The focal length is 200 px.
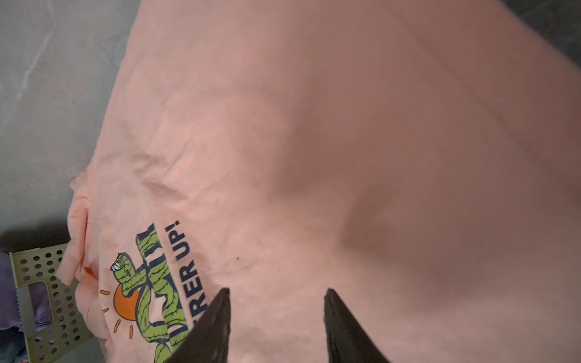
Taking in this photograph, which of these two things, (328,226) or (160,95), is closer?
(328,226)

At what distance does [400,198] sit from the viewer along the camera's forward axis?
10.1cm

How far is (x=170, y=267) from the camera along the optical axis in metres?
0.207

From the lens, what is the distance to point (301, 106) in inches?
4.81

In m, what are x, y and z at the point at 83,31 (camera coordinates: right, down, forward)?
(-0.229, -0.156, 0.210)

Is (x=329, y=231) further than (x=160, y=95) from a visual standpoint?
No

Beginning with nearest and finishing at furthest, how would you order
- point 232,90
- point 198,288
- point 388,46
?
point 388,46 < point 232,90 < point 198,288

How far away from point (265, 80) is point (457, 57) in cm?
9.8

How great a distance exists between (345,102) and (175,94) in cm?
15.8

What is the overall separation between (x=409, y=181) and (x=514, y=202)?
0.034 meters

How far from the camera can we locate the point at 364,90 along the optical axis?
0.344ft

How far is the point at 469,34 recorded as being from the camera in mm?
85

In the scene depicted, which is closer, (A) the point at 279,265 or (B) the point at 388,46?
(B) the point at 388,46

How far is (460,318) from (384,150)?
7.5 cm

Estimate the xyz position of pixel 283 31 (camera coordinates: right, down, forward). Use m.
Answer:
(-0.005, -0.086, 0.124)

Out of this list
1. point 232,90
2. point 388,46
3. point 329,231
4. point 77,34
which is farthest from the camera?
point 77,34

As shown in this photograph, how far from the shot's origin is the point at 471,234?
89 mm

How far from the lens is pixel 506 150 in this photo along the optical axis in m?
0.082

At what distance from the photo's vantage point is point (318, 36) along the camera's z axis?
114 millimetres

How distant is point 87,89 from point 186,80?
0.200 meters

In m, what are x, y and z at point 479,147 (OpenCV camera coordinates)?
(0.075, -0.012, 0.086)

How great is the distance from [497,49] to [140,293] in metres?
0.370

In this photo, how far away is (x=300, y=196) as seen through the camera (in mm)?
127
